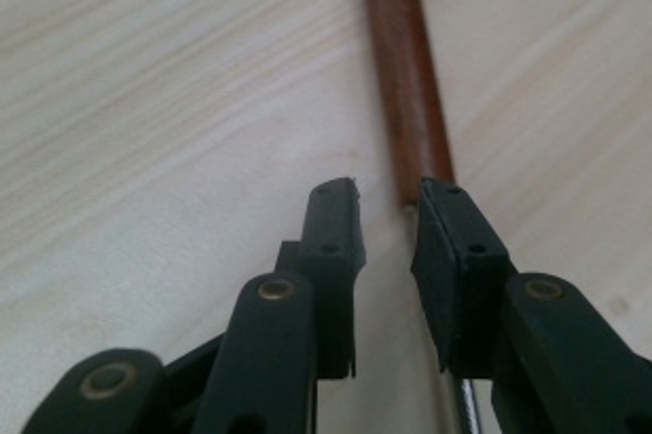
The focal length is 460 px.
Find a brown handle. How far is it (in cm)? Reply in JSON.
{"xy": [411, 98], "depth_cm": 12.8}
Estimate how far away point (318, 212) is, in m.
0.086
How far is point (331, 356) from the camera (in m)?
0.076
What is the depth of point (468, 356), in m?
0.078
